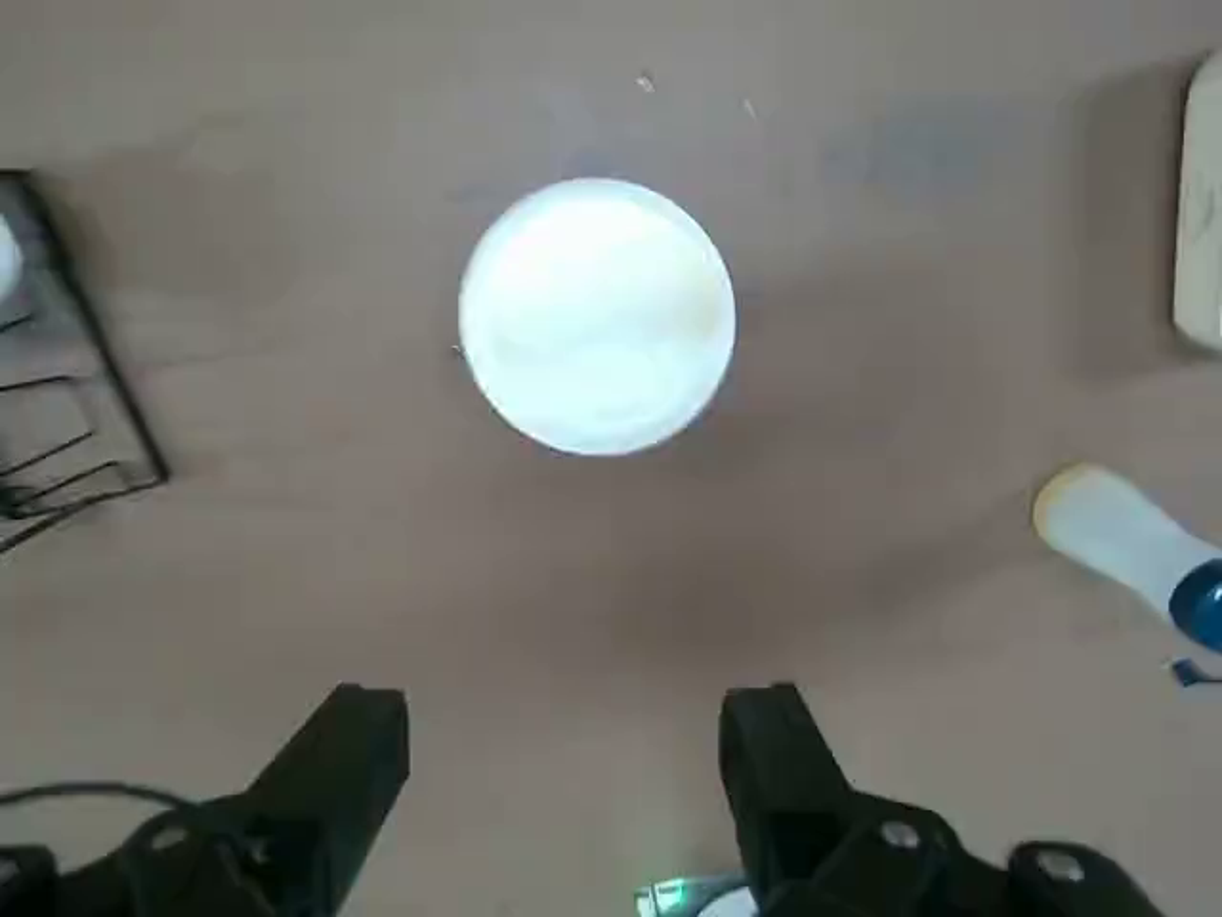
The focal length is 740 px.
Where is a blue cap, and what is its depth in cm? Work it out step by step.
Position in the image: (1194, 602)
Endpoints: (1195, 570), (1195, 640)
Size in the image = 640 - 570 = 70 px
Actual size ≈ 4.0 cm
Depth = focal length × actual size / size in the image = 740 × 4.0 / 70 = 42.3 cm
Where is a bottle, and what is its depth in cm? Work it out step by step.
Position in the image: (1093, 516)
Endpoints: (1122, 584), (1166, 517)
Size in the image = √((1166 - 1122)² + (584 - 517)²) = 80 px
Actual size ≈ 5.2 cm
Depth = focal length × actual size / size in the image = 740 × 5.2 / 80 = 48.1 cm
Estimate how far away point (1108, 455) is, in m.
0.55
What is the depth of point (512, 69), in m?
0.47
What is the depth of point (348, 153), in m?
0.48
